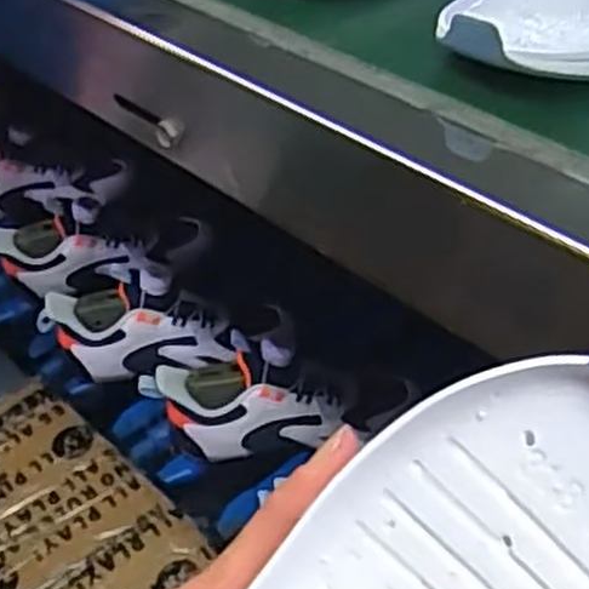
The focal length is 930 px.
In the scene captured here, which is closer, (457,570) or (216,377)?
(457,570)

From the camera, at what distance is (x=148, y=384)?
0.746 metres

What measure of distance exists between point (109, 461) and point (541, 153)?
483mm

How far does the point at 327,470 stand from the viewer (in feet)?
0.933

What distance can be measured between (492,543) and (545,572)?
0.016 metres

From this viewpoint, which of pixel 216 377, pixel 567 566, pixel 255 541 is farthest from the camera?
pixel 216 377

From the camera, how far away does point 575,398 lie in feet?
0.844

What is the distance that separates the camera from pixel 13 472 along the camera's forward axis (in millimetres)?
749

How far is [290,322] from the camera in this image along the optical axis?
0.876 meters

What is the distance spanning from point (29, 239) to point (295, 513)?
0.688m

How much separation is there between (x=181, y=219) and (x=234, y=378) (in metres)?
0.260

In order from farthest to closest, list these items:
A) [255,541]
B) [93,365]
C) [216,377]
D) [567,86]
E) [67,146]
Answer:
[67,146] > [93,365] > [216,377] > [567,86] > [255,541]

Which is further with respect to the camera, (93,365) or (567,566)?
(93,365)

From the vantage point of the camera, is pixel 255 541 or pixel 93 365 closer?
pixel 255 541

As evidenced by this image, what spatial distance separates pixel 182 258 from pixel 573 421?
71.3 cm

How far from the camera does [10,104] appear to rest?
0.973 meters

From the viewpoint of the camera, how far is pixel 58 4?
21.30 inches

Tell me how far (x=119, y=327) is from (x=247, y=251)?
0.181 meters

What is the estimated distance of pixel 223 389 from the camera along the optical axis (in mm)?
748

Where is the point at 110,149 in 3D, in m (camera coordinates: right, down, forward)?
(-0.205, -0.161, 1.027)

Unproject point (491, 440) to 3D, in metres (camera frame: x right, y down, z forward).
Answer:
(0.056, 0.041, 0.270)

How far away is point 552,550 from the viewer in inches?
9.97

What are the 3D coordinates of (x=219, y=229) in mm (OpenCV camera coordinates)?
(-77, -67, 958)
